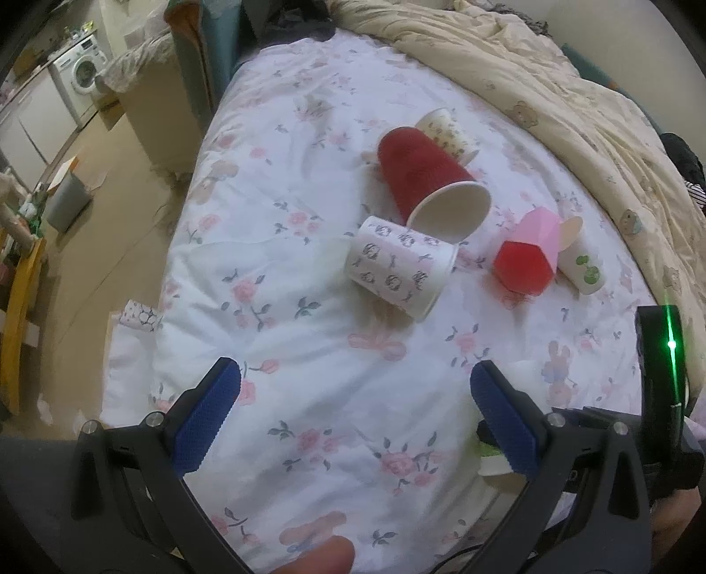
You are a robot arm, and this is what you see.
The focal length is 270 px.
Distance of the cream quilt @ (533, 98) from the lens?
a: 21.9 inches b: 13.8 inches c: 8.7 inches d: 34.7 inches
b: 13.8 inches

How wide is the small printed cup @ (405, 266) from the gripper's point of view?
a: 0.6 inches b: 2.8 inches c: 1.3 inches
b: 2.8 inches

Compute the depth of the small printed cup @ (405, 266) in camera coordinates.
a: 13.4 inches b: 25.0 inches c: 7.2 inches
c: 7.2 inches

